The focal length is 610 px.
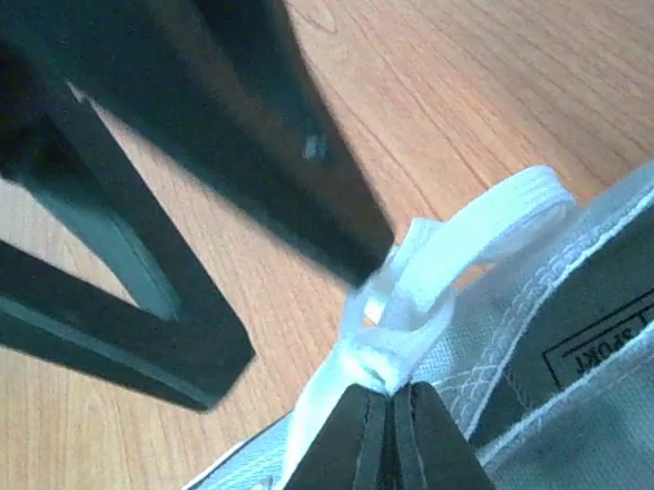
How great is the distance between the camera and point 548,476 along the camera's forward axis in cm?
10.7

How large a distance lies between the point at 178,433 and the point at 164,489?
20 mm

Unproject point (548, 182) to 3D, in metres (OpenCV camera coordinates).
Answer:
(0.045, -0.013, 0.119)

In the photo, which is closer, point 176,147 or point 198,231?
point 176,147

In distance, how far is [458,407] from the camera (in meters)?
0.11

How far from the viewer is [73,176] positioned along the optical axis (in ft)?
0.37

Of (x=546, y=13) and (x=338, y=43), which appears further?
(x=338, y=43)

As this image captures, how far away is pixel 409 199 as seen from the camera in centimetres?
21.9

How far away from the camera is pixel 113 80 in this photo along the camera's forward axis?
2.60 inches

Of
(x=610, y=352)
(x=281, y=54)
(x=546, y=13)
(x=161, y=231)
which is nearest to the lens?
(x=281, y=54)

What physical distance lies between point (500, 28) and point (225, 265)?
0.498 ft

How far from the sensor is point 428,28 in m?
0.25

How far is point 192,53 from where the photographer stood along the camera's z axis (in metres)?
0.07

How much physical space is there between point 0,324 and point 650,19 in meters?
0.20

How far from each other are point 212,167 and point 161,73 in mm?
13

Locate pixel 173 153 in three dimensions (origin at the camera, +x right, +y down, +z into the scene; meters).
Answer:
(-0.018, -0.011, 0.072)

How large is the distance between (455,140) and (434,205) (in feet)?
0.09

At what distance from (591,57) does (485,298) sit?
0.389ft

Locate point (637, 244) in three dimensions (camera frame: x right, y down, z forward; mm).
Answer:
(76, 0, 142)

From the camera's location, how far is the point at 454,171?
21.1 cm

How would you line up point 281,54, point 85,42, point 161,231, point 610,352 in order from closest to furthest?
point 85,42 < point 281,54 < point 161,231 < point 610,352

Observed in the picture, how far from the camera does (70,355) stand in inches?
3.59

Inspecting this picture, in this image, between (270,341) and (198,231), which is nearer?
(270,341)
